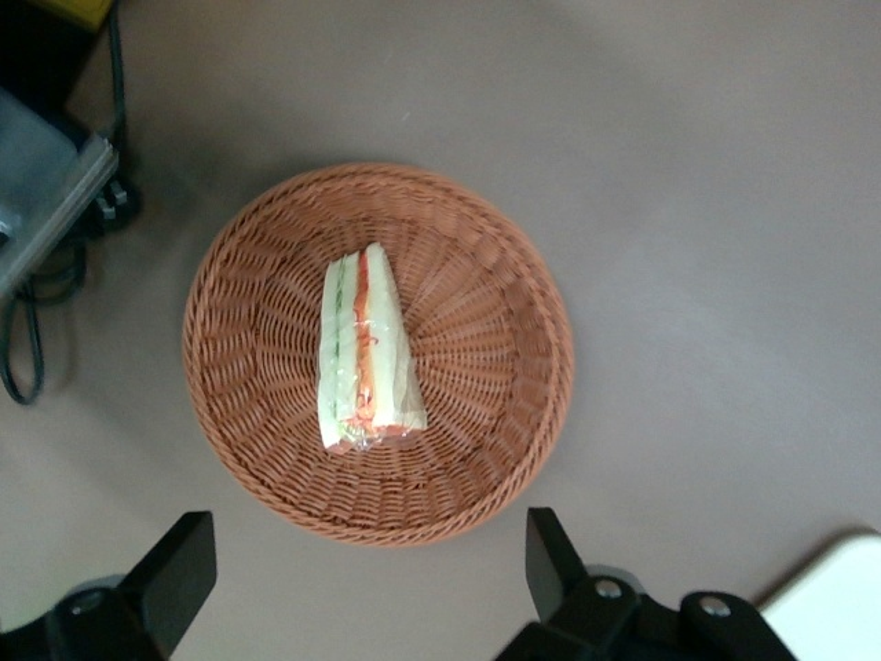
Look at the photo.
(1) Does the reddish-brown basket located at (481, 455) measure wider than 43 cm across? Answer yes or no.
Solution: no
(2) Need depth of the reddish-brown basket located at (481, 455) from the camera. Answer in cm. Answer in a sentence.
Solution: From the viewpoint of this photo, the reddish-brown basket located at (481, 455) is 44.0 cm away.
